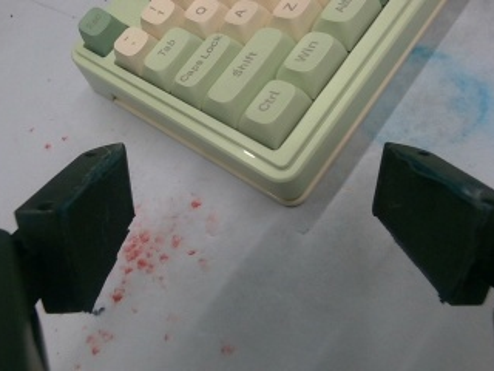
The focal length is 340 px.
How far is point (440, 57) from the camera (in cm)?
13.2
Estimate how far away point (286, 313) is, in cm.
11.4
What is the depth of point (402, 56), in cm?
13.2
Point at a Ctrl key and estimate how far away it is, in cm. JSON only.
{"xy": [272, 112], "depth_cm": 11.4}
